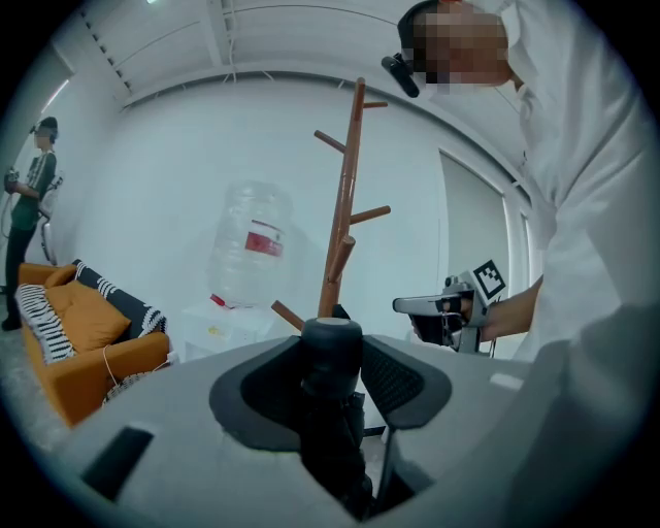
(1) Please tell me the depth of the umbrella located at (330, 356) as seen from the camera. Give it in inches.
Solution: About 4 in from the camera.
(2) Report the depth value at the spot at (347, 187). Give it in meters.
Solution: Estimated at 0.29 m.
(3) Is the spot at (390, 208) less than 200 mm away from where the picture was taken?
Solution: No
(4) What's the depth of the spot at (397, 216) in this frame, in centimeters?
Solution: Roughly 87 cm from the viewpoint.
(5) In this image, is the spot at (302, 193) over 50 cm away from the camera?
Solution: Yes
